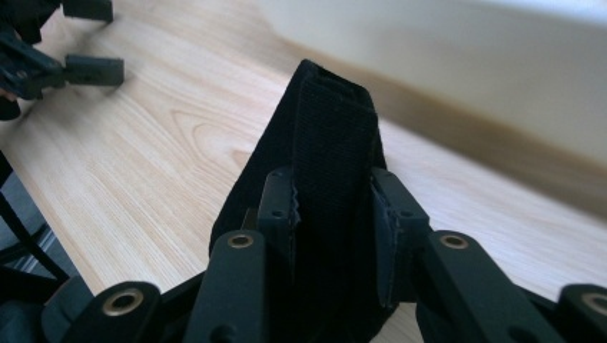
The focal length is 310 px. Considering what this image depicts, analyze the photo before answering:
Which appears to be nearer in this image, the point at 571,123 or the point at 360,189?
the point at 360,189

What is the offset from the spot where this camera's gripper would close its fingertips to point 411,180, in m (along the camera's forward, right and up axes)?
(0.042, 0.045, 0.002)

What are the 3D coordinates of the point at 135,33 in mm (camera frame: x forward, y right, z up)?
(291, -158, 130)

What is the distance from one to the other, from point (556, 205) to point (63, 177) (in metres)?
0.328

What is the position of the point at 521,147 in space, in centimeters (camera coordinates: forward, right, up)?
(14.1, 10.0, 1.1)

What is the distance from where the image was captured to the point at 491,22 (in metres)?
0.148

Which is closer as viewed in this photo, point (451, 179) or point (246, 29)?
point (451, 179)

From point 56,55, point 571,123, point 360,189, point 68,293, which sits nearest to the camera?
point 360,189

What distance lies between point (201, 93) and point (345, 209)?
0.581ft

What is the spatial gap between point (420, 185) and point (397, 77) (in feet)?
0.207

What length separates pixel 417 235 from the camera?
0.074m

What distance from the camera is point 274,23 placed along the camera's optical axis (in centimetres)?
21.7

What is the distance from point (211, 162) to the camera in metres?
0.204

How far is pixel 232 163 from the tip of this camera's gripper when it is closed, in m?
0.101

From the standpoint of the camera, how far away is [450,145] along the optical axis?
153 mm

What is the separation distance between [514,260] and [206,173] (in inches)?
6.73

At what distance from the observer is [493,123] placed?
0.488 ft

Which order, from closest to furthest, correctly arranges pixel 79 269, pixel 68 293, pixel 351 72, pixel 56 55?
1. pixel 351 72
2. pixel 79 269
3. pixel 68 293
4. pixel 56 55

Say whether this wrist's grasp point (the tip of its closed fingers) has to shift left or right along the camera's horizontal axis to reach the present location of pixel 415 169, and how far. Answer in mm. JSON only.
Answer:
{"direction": "right", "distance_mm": 47}

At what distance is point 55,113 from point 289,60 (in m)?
0.243

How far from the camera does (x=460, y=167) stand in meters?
0.148

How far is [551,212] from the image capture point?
129mm

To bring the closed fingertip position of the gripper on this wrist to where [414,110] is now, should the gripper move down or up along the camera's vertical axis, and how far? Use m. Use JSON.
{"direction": "up", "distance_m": 0.039}

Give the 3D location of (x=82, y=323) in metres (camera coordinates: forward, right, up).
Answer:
(0.052, -0.037, -0.026)

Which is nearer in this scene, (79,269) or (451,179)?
(451,179)

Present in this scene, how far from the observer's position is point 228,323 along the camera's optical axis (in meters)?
0.048
